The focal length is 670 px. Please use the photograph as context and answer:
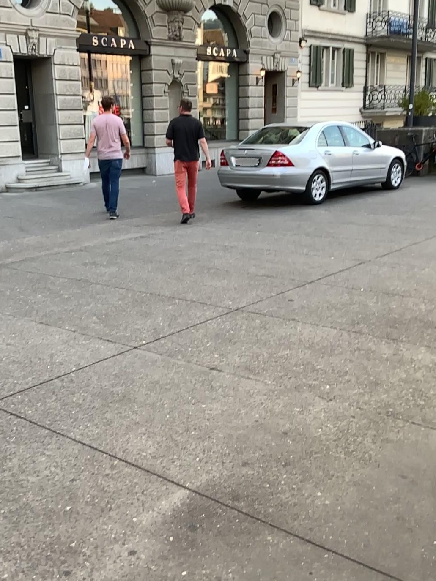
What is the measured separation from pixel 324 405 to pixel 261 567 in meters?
1.34

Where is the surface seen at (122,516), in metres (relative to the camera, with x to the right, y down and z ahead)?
(-0.36, 0.85, 2.54)

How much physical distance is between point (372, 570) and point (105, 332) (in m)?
2.88

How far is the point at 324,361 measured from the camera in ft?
13.5

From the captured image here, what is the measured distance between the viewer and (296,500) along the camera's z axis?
8.66 ft

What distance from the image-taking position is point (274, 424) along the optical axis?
330 centimetres

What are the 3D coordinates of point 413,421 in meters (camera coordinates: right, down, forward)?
(0.93, 0.63, 3.28)

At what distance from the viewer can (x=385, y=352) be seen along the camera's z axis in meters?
4.22

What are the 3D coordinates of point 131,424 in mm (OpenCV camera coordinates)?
(-428, 664, 3327)

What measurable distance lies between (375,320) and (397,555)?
267cm

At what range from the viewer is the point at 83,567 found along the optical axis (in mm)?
2256

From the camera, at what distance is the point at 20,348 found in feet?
14.5

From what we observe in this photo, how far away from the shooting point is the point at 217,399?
362 centimetres

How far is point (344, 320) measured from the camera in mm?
4874

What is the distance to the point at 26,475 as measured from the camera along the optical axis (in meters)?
2.84
